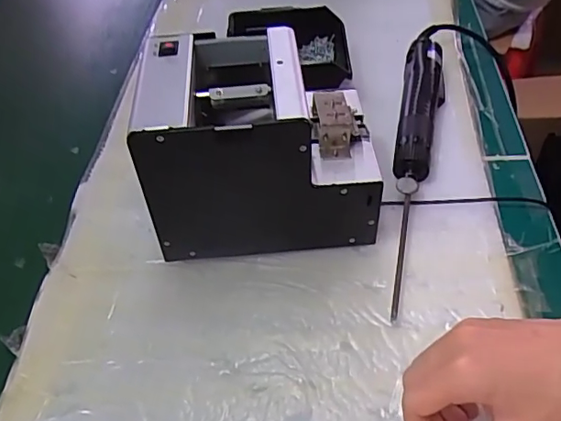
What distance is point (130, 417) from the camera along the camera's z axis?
1.231ft

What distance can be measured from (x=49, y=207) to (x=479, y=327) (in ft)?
1.414

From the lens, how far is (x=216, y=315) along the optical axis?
16.91 inches

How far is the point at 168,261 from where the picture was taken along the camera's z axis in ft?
1.509

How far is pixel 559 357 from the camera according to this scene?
11.42 inches

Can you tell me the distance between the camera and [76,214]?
52.0 cm

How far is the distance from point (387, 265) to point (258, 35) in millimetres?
218

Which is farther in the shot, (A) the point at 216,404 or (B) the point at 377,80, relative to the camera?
(B) the point at 377,80

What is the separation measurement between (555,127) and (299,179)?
0.866 m

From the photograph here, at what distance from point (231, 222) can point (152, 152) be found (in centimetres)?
9.0

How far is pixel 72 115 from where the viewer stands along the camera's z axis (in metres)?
0.673

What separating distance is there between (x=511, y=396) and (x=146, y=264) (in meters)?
0.304

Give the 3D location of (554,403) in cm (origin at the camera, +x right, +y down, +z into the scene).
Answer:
(14.4, 10.1, 28.4)

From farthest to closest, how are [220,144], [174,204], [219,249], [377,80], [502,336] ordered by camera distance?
[377,80] → [219,249] → [174,204] → [220,144] → [502,336]

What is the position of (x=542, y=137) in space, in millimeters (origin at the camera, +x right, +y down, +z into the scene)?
(528, -148, 1088)

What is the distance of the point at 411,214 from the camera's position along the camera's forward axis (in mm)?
480

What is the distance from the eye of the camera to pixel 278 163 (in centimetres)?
38.8

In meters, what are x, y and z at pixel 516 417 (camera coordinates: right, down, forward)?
(0.127, 0.111, 0.290)

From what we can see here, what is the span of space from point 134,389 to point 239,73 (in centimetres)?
26.6

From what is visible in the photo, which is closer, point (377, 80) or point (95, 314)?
point (95, 314)

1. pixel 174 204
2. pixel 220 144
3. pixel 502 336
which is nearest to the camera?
pixel 502 336

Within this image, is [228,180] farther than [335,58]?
No

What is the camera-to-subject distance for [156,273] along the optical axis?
0.460 meters
